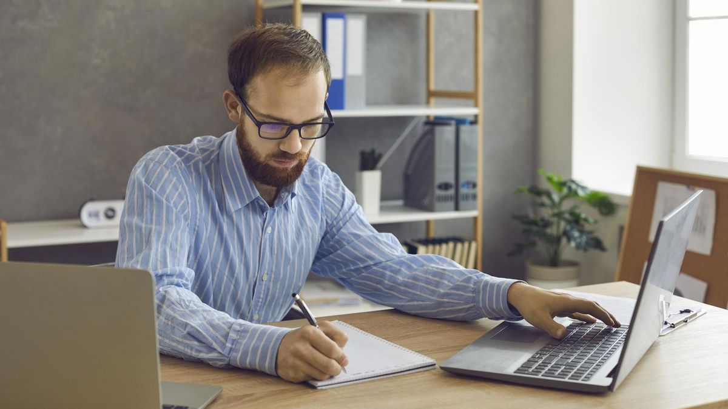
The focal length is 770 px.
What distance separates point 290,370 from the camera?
3.71 ft

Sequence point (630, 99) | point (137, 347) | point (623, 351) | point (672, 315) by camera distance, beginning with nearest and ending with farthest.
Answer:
point (137, 347) → point (623, 351) → point (672, 315) → point (630, 99)

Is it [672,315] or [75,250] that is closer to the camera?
[672,315]

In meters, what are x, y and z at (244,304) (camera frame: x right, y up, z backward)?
(-0.26, -0.22, -1.70)

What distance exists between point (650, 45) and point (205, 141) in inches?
89.8

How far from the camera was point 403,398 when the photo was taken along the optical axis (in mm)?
1074

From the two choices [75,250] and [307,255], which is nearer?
[307,255]

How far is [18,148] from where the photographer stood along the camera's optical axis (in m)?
2.76

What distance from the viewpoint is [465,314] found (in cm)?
147

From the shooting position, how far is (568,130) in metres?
3.35

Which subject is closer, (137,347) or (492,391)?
(137,347)

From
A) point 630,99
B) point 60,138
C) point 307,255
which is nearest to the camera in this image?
point 307,255

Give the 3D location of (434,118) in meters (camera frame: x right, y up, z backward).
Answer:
(0.30, 0.37, -3.34)

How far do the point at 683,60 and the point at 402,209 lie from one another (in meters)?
1.34

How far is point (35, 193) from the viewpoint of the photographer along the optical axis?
9.20 feet

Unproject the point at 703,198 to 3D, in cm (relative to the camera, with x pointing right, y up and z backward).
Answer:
(102, 2, -232)

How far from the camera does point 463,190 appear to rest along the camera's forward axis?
10.2 feet

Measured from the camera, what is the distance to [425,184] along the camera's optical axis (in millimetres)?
3111

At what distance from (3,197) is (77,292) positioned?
2093mm

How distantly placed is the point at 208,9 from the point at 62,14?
0.53 meters

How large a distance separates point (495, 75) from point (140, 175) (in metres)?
2.30

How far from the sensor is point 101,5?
281 centimetres

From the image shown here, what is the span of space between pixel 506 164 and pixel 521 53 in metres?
0.51
